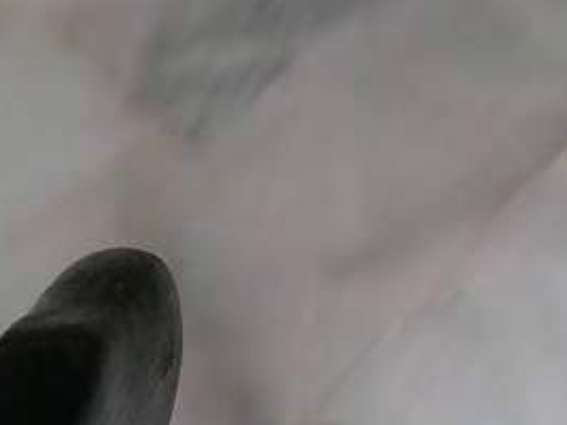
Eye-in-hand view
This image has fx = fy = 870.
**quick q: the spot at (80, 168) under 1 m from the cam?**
Yes.

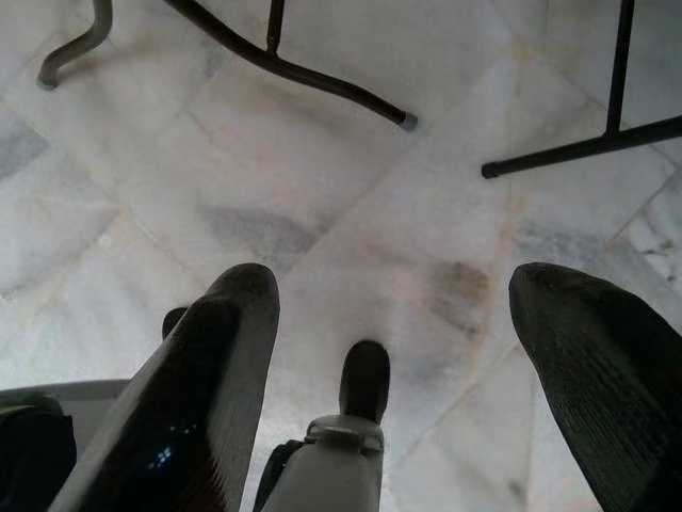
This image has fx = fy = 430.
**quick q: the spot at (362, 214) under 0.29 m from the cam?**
No.

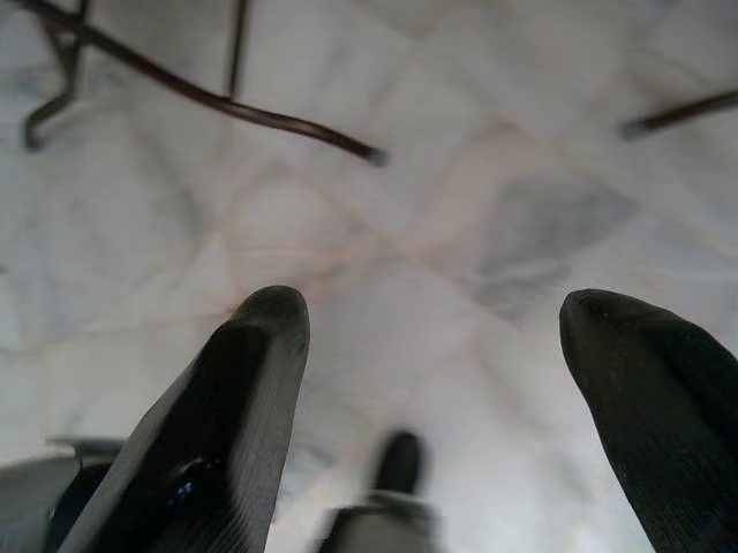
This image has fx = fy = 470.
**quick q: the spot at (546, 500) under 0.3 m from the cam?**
No.

